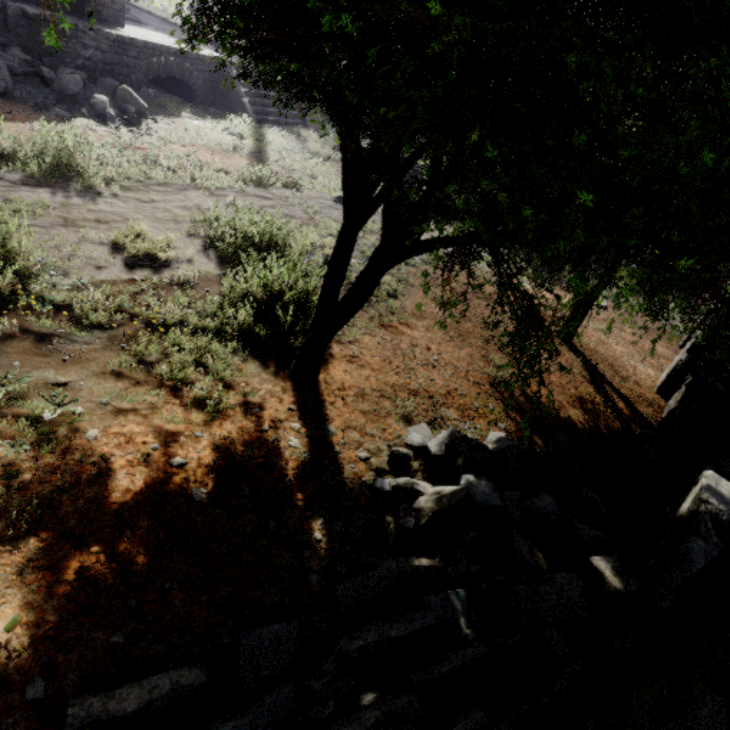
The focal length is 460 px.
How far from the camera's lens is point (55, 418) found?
428 cm

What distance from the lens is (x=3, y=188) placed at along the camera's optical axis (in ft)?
23.4

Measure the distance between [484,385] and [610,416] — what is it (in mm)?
2598

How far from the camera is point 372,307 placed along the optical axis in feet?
27.1

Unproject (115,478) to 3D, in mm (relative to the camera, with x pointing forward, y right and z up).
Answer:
(4001, -2041, -921)

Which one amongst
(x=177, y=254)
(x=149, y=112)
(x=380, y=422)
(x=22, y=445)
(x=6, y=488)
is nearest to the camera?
(x=6, y=488)

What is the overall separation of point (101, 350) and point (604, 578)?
5.42 metres

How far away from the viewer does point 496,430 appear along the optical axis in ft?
20.9

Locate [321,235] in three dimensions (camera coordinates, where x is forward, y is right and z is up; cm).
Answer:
(1010, -92, 288)

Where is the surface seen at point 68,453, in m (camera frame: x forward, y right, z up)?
(4.06, -2.46, -0.73)

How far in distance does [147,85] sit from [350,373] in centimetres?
1538

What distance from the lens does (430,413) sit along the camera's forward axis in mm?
6162

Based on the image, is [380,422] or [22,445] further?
[380,422]

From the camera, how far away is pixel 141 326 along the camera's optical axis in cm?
567

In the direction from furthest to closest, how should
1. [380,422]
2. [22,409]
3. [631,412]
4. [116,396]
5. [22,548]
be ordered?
[631,412] → [380,422] → [116,396] → [22,409] → [22,548]

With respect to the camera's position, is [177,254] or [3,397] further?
[177,254]

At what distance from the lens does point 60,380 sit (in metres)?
4.65

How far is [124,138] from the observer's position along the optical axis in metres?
10.7

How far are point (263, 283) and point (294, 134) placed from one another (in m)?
13.3

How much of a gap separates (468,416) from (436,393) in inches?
21.7

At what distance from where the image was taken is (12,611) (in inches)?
122

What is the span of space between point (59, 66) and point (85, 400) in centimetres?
1186
